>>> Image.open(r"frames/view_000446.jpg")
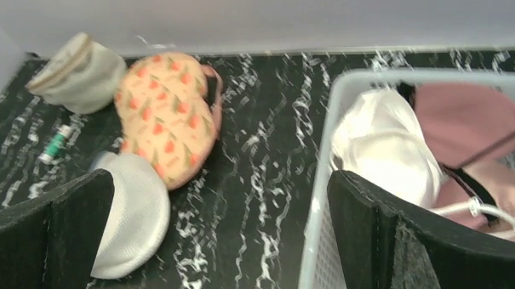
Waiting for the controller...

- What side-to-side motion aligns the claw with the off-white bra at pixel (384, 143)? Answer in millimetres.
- right: 179 mm
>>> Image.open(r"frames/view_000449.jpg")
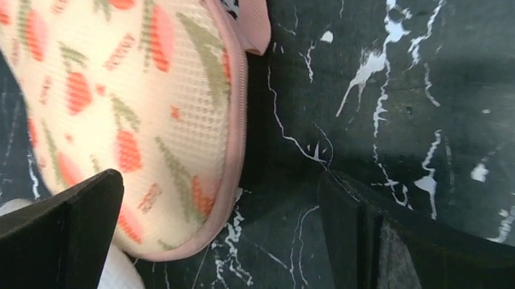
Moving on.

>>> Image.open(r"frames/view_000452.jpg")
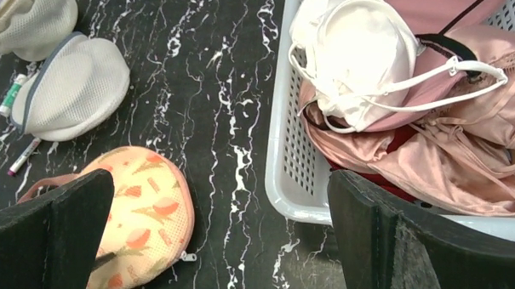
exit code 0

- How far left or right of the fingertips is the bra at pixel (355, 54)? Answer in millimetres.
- right: 123 mm
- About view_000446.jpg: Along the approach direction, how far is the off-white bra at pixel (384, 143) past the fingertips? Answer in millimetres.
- around 178 mm
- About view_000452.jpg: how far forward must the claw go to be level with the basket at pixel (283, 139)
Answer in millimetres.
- around 141 mm
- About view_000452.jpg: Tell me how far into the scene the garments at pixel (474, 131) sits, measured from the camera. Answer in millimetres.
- around 350 mm
